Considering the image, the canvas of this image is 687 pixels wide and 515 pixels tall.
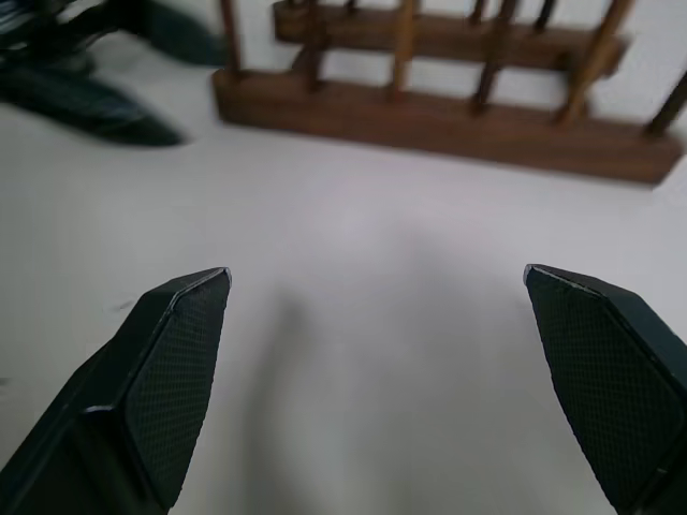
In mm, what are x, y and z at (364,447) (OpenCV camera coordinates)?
(7, 53, 118)

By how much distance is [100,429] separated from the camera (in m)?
0.055

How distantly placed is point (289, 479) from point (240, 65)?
177 millimetres

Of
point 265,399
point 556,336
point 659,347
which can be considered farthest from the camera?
point 265,399

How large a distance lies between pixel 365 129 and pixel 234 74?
6.8 centimetres

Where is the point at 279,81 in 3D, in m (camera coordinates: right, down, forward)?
(-0.029, -0.086, 0.204)

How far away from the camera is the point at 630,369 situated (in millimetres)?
65

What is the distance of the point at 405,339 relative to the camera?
138mm

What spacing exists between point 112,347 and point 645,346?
3.17 inches

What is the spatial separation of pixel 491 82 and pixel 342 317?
0.390 ft

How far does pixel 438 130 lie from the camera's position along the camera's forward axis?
0.636 feet

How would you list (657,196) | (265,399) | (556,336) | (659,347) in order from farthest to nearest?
(657,196) > (265,399) > (556,336) > (659,347)

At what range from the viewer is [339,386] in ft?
0.426

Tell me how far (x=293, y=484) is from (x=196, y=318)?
0.195ft

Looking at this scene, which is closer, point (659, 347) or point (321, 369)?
point (659, 347)

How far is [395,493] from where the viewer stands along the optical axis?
109mm

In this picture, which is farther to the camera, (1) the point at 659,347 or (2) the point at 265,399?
(2) the point at 265,399

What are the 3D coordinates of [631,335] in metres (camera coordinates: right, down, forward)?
(0.046, 0.012, 0.066)

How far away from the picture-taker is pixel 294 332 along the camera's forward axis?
0.141m

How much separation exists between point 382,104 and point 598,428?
0.525ft

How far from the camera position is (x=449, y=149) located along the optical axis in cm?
20.0

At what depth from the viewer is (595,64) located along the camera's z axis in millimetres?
164

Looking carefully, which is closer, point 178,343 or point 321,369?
point 178,343
